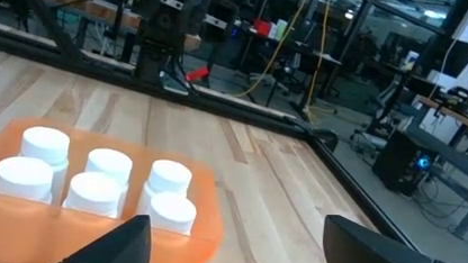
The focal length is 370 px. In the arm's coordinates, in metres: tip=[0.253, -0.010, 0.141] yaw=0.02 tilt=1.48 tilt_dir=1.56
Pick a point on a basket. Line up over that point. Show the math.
Basket: pixel (1, 236)
Where the gripper would land: below the image
Gap right in the image ≈ -0.120 m
Gap up in the image ≈ 0.110 m
Image right, in the arm's axes = (cos(yaw), sin(yaw)) = (cos(0.02), sin(0.02)) = (1.000, 0.020)
Image up, in the arm's axes = (-sin(yaw), cos(yaw)) = (-0.020, 1.000)
Move = gap right * image right + gap up * image up = -0.120 * (1.000, 0.020) + 0.110 * (-0.020, 1.000) = (-0.122, 0.108) m
New position = tip + move = (0.253, -0.010) + (-0.122, 0.108) = (0.131, 0.098) m
Length of the move = sqrt((-0.122)^2 + 0.108^2) = 0.163 m
Lined up before moving (within 0.02 m)? 0.163 >= 0.02, so no
